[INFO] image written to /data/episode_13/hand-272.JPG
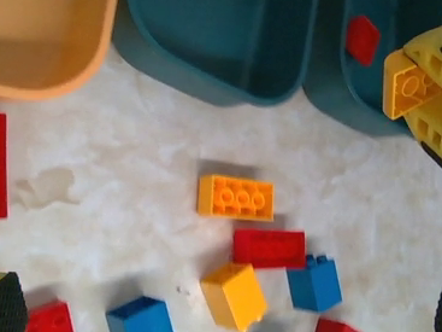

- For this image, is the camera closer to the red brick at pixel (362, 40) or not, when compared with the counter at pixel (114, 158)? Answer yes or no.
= no
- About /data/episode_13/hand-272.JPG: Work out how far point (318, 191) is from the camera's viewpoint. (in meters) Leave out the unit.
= 0.472
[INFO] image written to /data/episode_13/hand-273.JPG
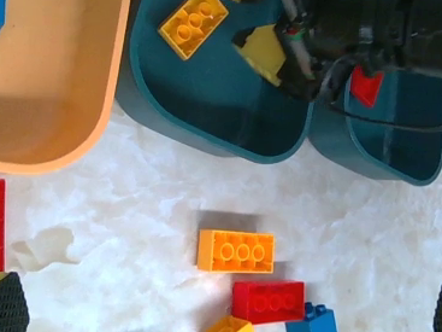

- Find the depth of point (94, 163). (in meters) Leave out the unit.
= 0.343
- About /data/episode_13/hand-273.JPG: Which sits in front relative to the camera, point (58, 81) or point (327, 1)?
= point (327, 1)
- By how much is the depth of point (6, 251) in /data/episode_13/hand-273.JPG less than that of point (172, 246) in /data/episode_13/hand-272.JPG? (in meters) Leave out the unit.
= 0.067
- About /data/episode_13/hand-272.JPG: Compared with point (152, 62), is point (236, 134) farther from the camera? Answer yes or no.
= yes
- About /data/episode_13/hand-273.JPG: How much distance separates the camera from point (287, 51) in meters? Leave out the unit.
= 0.291
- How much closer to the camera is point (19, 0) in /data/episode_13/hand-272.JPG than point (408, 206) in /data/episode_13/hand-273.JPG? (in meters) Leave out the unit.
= 0.249
